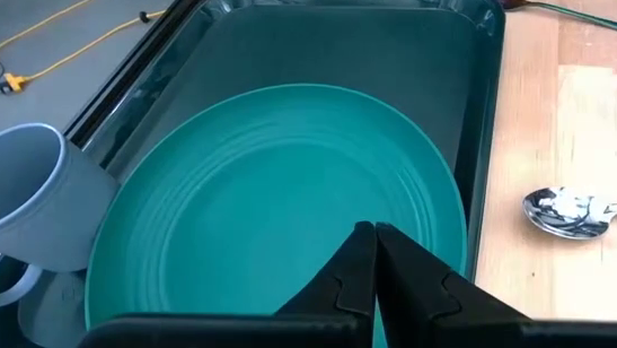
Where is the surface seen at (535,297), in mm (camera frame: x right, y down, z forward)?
(142, 77, 220)

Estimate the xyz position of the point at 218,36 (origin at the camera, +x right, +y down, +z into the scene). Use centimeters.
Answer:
(-11.1, -16.9, 45.6)

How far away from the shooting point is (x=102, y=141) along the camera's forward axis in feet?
1.197

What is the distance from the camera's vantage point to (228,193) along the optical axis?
309mm

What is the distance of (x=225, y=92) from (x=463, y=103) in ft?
0.786

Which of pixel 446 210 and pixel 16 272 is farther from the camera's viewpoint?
pixel 16 272

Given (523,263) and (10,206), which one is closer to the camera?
(523,263)

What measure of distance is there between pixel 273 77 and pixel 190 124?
117mm

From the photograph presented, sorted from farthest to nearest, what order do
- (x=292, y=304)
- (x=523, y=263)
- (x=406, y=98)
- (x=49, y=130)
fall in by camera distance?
(x=406, y=98) > (x=49, y=130) > (x=523, y=263) > (x=292, y=304)

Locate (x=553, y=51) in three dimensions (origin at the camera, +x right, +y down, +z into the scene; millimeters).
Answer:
(232, -116, 332)

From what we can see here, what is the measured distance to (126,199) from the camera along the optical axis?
0.291 metres

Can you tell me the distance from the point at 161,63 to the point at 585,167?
42.4cm

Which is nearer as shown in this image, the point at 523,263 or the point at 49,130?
the point at 523,263

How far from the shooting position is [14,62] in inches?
107.51

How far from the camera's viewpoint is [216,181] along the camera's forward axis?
31.4 cm

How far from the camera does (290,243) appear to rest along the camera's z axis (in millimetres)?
275

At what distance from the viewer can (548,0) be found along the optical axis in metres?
0.374

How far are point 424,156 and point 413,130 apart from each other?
0.022 metres

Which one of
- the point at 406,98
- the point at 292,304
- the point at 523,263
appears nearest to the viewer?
the point at 292,304

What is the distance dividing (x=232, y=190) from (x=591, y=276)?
263 millimetres

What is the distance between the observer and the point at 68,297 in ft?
0.949

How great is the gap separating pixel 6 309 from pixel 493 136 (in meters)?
0.406

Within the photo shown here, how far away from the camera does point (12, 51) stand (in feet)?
9.278
